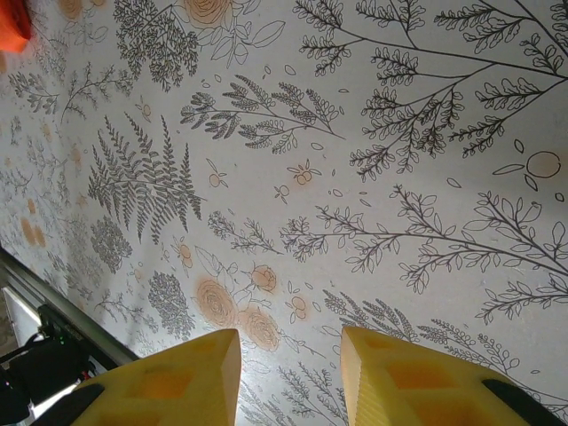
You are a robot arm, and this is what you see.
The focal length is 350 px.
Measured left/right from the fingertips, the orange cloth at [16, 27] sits 224 millimetres to the left.
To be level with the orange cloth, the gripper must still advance 257 millimetres.
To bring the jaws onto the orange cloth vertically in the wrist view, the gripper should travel 91 millimetres up.
